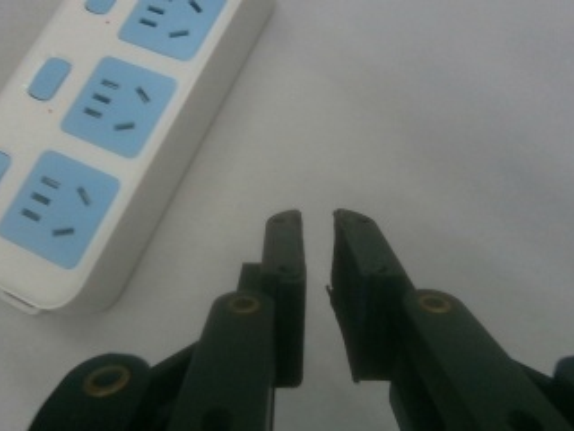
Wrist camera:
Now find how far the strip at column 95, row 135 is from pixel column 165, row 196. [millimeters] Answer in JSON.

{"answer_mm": 33}

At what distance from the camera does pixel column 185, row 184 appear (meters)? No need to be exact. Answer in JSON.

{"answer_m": 0.16}

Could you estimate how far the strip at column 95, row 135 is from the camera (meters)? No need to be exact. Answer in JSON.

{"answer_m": 0.14}

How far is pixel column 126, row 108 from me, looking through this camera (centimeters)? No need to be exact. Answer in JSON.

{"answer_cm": 14}

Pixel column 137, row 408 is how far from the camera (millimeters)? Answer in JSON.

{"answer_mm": 52}

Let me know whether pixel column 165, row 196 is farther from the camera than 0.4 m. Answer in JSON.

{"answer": false}

